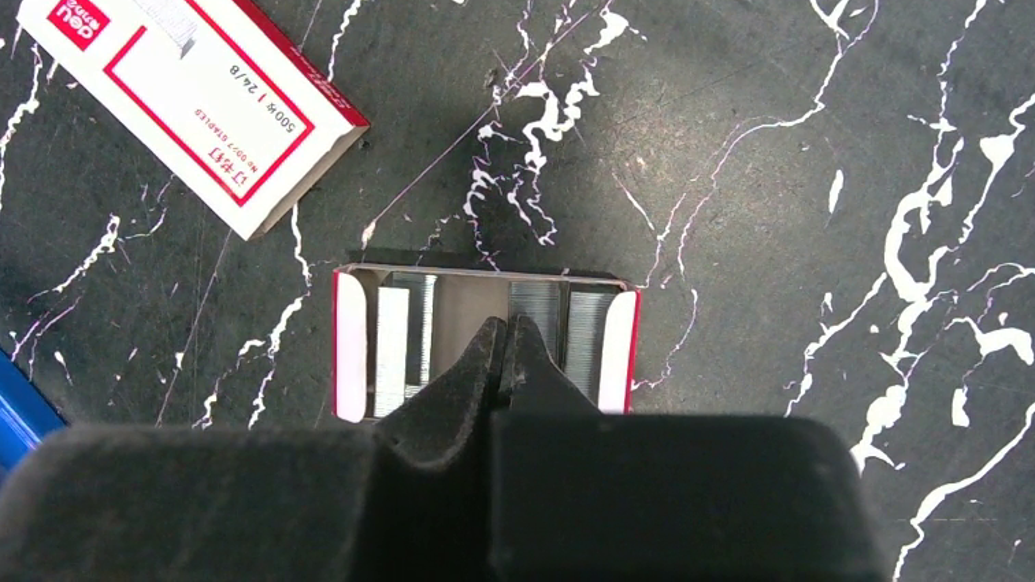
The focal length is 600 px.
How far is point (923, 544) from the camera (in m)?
0.165
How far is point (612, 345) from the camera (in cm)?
14.9
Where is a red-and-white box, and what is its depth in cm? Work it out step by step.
Position in the image: (163, 40)
Endpoints: (127, 128), (251, 2)
Size in pixels = √((251 − 127)² + (128 − 2)²) = 177 px
Physical size ≈ 4.1 cm
Distance from the camera = focal length × physical size / size in pixels = 600 × 4.1 / 177 = 13.9 cm
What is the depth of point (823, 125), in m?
0.142
